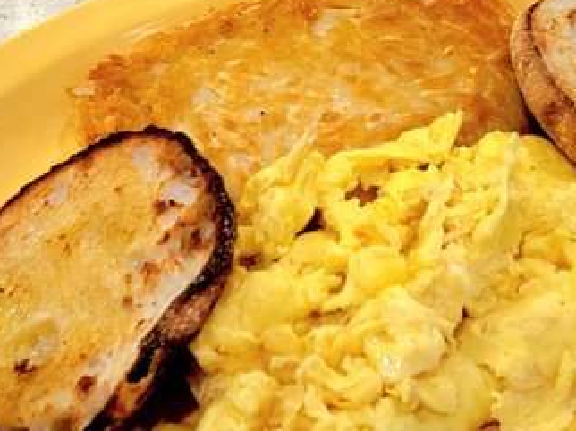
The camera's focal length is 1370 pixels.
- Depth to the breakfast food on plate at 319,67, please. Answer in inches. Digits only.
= 18.6
